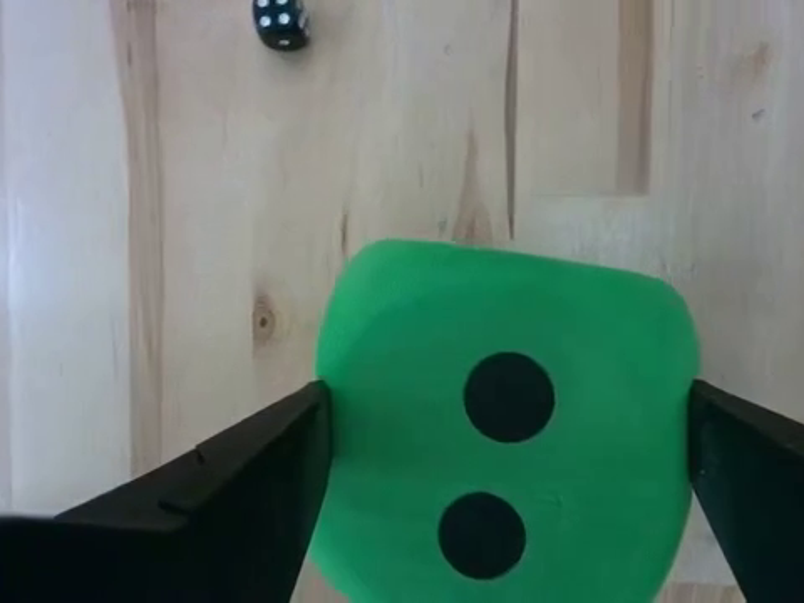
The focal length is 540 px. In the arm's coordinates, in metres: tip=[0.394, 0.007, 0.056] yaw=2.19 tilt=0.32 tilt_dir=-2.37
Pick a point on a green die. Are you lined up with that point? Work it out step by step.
Green die: at (510, 359)
Where the gripper would land: (510, 400)
Error right in the picture ≈ -0.001 m
Error up in the picture ≈ 0.009 m
Picture right, in the arm's axes = (cos(yaw), sin(yaw)) = (cos(2.19), sin(2.19)) = (-0.580, 0.814)
Picture up, in the arm's axes = (-sin(yaw), cos(yaw)) = (-0.814, -0.580)
Move = error right × picture right + error up × picture up = -0.001 × (-0.580, 0.814) + 0.009 × (-0.814, -0.580) = (-0.007, -0.006) m
Target = tip + move = (0.394, 0.007) + (-0.007, -0.006) = (0.387, 0.001) m
Length of the move = √((-0.007)² + (-0.006)²) = 0.009 m
Lined up (within 0.02 m)? 0.009 < 0.02, so yes
